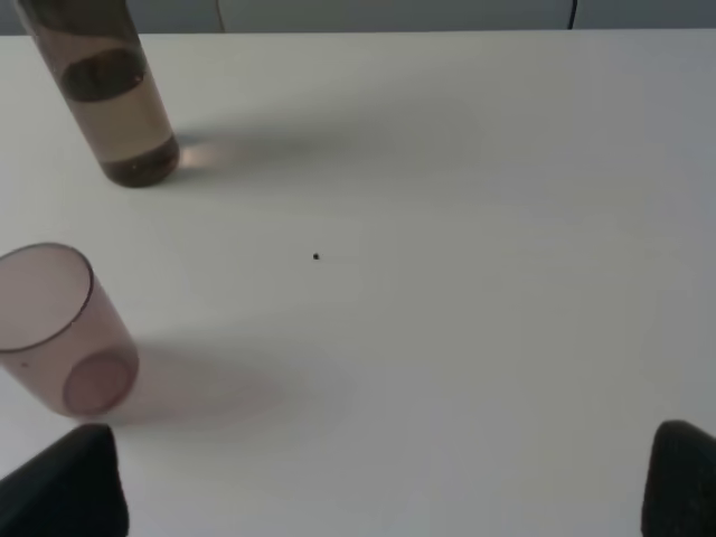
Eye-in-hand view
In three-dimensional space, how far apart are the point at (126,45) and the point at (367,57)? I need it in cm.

24.8 centimetres

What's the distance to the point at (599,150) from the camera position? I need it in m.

0.548 metres

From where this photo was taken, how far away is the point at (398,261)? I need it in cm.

48.5 centimetres

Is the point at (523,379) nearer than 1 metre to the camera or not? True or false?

true

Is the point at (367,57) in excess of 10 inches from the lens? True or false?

true

